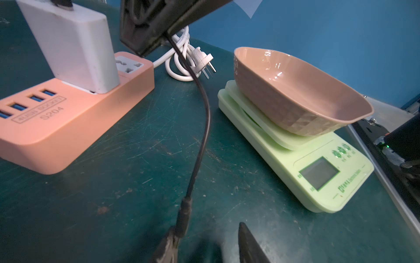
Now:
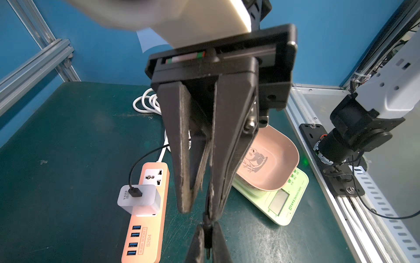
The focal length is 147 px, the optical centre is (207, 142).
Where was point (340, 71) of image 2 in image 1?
[410, 86]
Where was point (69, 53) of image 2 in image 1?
out of view
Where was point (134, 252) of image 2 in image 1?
[8, 115]
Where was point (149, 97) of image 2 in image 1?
hidden
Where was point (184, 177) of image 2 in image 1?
moved
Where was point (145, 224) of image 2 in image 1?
[66, 94]
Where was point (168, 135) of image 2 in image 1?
moved
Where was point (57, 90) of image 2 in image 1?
out of view
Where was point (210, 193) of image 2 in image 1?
moved
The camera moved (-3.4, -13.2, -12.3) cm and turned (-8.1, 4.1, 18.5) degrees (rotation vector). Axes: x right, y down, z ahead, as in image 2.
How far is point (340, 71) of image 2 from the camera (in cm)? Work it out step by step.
In image 1: (410, 86)
Lens distortion: small, but non-square pixels can throw off triangulation
Estimated depth ≈ 53.1 cm
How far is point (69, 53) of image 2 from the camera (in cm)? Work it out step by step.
In image 1: out of view, so can't triangulate
Estimated depth ≈ 41.9 cm
